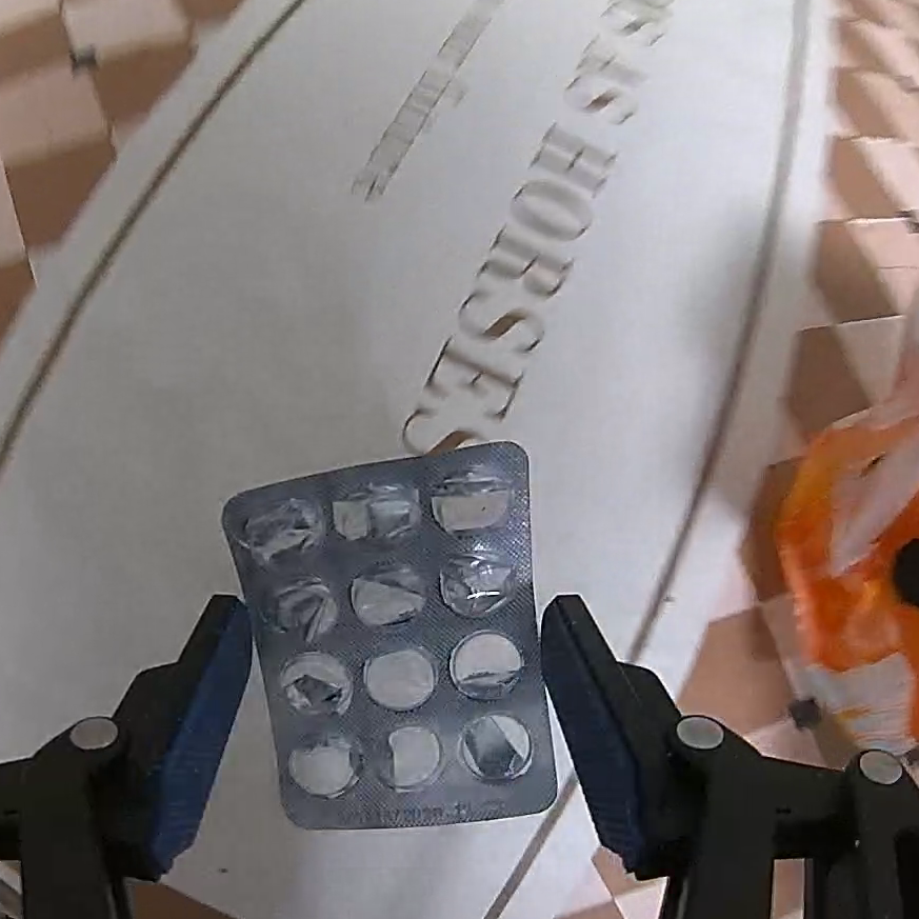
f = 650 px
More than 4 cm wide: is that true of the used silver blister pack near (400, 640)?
yes
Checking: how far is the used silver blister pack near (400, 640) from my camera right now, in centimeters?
Its depth is about 11.2 cm.
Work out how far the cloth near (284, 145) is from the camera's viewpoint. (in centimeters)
Somewhere near 25.2 cm.
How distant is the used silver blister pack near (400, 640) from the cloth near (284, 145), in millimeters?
It comes to 218 mm.
